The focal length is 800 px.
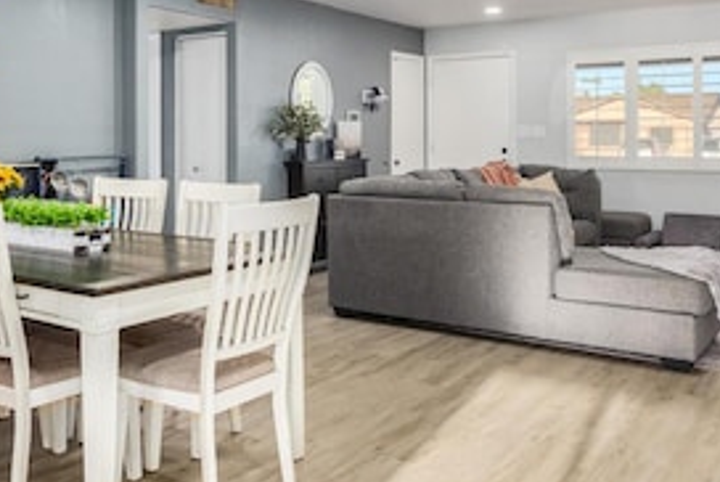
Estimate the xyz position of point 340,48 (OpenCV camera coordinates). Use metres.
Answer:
(-0.20, -1.85, 7.51)

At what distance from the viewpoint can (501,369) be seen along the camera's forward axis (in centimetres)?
427

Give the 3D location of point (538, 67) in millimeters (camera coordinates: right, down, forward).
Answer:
(1830, -1816, 8259)

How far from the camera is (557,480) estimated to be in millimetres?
2976

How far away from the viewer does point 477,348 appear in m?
4.67

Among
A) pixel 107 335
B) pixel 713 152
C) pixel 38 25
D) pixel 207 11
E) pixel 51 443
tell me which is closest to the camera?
pixel 107 335

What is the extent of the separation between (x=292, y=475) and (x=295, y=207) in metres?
0.93

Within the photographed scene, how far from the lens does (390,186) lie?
5.09 m

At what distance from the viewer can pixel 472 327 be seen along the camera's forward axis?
4843 mm

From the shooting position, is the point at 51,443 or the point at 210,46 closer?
the point at 51,443

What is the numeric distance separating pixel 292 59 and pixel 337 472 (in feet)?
15.1

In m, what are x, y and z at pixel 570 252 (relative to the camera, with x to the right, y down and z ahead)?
(1.17, 0.04, 4.63)

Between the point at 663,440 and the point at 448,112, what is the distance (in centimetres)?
600

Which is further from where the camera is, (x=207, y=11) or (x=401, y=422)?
(x=207, y=11)

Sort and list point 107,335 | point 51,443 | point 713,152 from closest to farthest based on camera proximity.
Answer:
point 107,335 → point 51,443 → point 713,152

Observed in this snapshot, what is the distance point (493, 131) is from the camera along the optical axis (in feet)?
28.3

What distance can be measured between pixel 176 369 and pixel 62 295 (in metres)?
0.41

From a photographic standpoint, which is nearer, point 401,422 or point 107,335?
point 107,335

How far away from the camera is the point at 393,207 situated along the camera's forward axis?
498 centimetres

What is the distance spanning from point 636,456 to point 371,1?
497 centimetres

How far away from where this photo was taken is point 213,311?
2379mm

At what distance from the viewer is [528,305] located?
461cm

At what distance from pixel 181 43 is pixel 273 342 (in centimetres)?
490
